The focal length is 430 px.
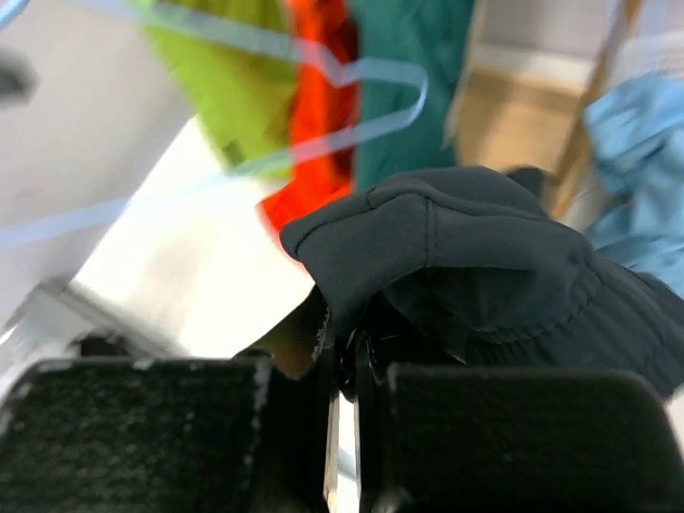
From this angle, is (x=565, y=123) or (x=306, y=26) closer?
(x=306, y=26)

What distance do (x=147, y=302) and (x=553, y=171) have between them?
69.0cm

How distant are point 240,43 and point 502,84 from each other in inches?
18.79

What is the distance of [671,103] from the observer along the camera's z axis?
40.5 cm

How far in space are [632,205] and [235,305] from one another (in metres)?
0.551

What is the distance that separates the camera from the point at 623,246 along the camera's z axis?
17.02 inches

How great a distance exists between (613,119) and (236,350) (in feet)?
1.872

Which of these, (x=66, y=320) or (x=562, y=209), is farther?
(x=66, y=320)

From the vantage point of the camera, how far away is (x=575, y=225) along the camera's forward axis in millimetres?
564

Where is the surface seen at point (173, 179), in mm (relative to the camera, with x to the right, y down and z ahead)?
(-327, -154, 817)

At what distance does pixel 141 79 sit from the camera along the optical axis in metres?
0.730

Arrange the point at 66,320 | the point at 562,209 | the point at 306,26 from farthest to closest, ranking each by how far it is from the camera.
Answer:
1. the point at 66,320
2. the point at 562,209
3. the point at 306,26

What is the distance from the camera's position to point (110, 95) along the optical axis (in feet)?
2.281

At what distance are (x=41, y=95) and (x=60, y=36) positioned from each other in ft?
0.296

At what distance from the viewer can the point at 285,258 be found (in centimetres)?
68.5

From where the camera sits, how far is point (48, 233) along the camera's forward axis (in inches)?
26.95

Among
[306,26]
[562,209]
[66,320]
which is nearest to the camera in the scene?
[306,26]

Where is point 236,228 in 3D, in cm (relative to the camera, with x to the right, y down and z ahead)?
(-18.3, -5.2, 73.5)

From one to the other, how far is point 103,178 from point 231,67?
0.394m

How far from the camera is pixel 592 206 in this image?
574mm

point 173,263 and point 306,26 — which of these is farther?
point 173,263

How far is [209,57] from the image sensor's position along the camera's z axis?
1.471ft

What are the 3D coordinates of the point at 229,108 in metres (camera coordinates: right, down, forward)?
(-0.131, -0.176, 0.490)
